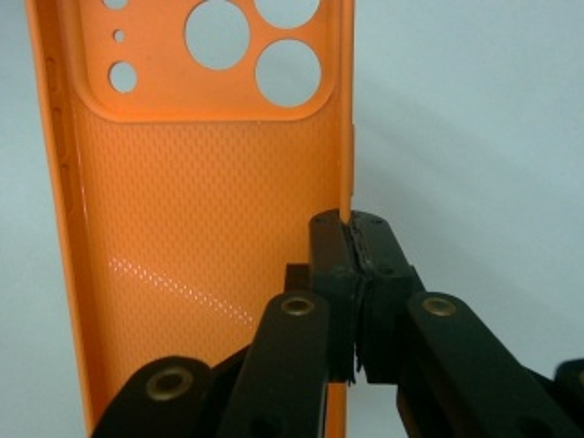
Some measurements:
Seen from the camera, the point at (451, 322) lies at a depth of 6.3 cm.
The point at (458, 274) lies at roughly 19.4 cm from the camera.
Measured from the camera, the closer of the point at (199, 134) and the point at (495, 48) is the point at (199, 134).
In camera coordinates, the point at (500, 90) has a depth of 21.4 cm.
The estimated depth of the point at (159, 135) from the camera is 9.1 cm.
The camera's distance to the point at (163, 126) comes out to 9.1 cm.
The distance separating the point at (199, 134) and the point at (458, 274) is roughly 15.4 cm.
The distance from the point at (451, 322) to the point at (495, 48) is 21.4 cm.
